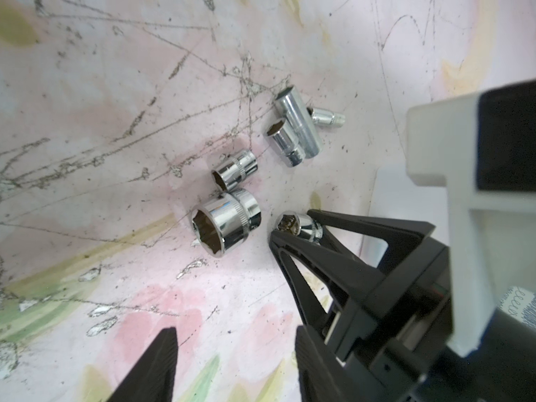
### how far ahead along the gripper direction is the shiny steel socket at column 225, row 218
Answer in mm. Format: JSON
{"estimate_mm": 49}

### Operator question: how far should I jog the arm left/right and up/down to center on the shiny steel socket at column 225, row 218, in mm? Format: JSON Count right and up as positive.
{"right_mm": -6, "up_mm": 25}

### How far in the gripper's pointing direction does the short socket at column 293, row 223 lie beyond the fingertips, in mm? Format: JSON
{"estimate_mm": 96}

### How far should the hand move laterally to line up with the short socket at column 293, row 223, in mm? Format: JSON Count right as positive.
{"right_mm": 45}

